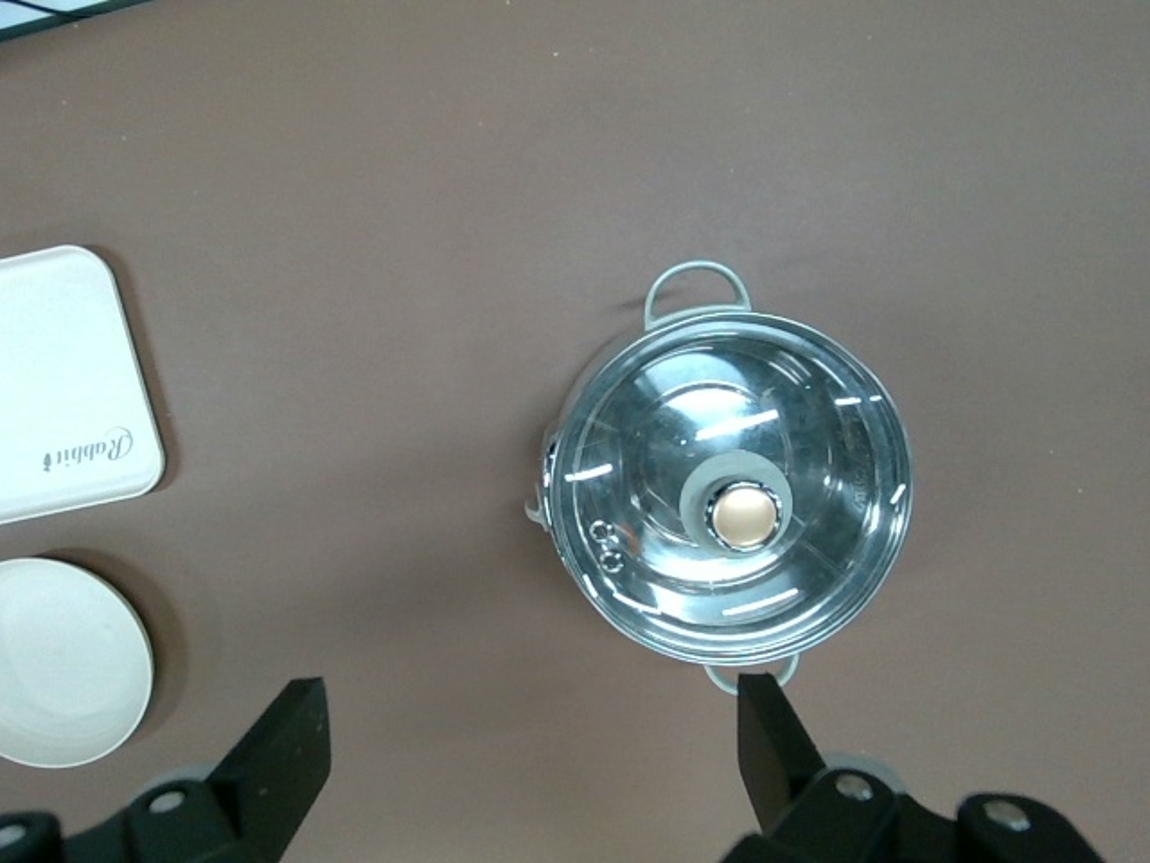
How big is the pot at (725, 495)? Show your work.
Real size ≈ 24.7 cm
Edges: (578, 383), (877, 589)
Size in pixels = √((877 − 578)² + (589 − 383)²) = 363 px
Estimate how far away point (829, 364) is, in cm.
46.2
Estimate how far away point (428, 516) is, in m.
0.611
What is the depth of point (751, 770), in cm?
13.8
